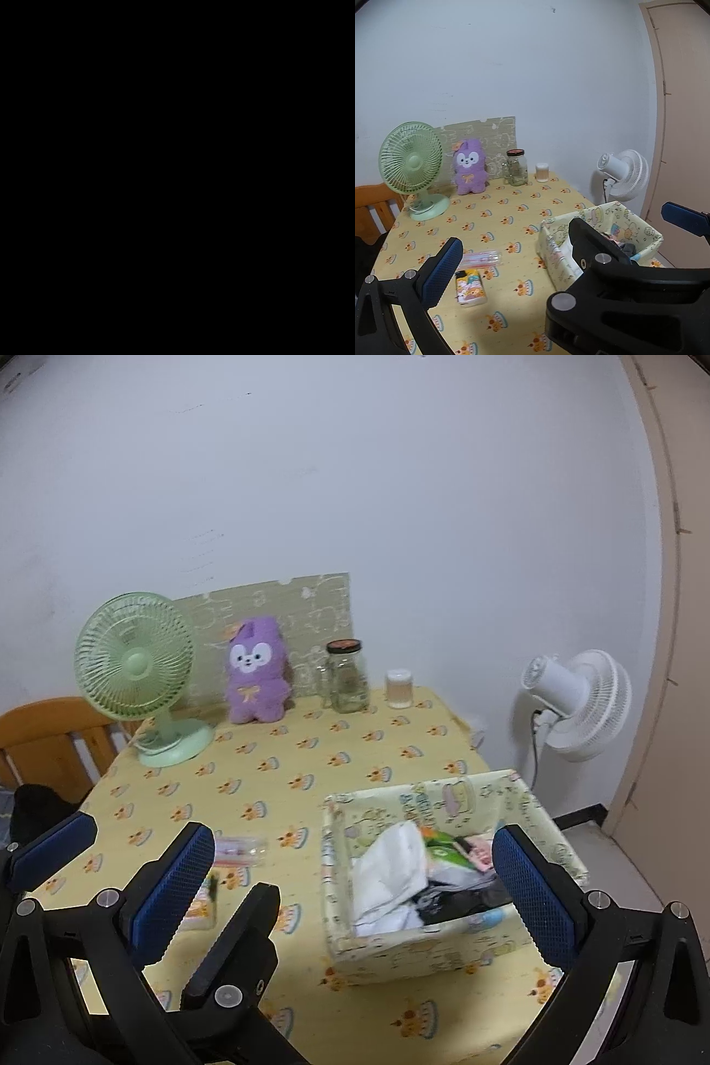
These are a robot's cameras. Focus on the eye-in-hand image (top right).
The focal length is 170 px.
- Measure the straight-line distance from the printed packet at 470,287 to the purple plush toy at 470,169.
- ~45.9 centimeters.
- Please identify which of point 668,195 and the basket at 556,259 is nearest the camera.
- The basket at 556,259.
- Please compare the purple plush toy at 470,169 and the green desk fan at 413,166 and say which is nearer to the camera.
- The green desk fan.
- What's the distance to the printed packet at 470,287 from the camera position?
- ~23.8 centimeters.
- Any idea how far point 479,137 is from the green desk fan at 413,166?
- ~35.6 centimeters.
